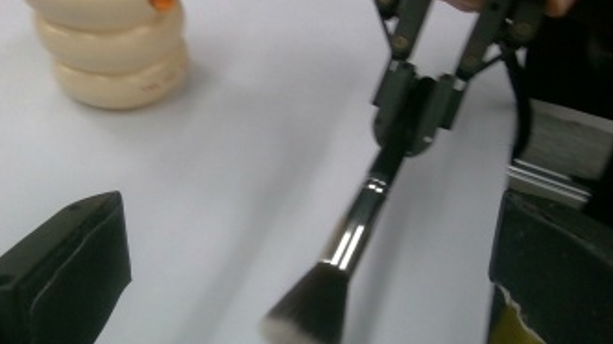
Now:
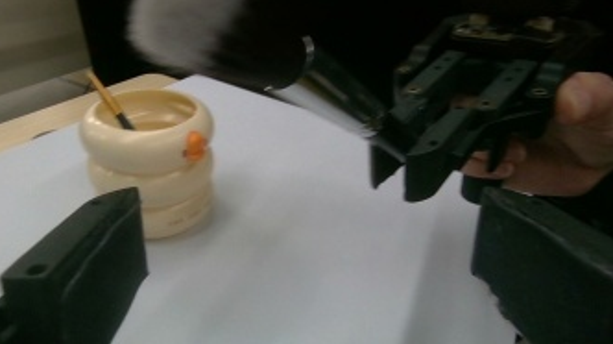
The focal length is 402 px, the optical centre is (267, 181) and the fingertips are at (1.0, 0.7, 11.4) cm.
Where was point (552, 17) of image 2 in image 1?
out of view
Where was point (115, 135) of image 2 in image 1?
out of view
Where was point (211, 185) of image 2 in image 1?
[185, 46]
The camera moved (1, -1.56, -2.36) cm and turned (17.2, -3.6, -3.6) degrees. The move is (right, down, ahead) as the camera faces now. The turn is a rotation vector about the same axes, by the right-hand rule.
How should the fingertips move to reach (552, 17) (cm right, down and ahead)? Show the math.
Match in image 1: out of view, so can't triangulate
Depth ≈ 18.5 cm
Right of the camera ≈ 13.3 cm
Down from the camera ≈ -7.6 cm
Offset = (right, down, depth) − fingertips = (13.3, -7.6, 18.5) − (1.0, 0.7, 11.4) = (12.3, -8.3, 7.1) cm
Between the fingers? no
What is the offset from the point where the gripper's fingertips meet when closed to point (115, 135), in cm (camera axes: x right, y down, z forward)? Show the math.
Match in image 1: out of view, so can't triangulate
Depth ≈ 28.1 cm
Right of the camera = (x − centre x) × depth / focal length = (115 − 267) × 28.1 / 402 = -10.6 cm
Down from the camera = (y − centre y) × depth / focal length = (135 − 181) × 28.1 / 402 = -3.2 cm
Offset = (right, down, depth) − fingertips = (-10.6, -3.2, 28.1) − (1.0, 0.7, 11.4) = (-11.6, -3.9, 16.7) cm
Between the fingers? no
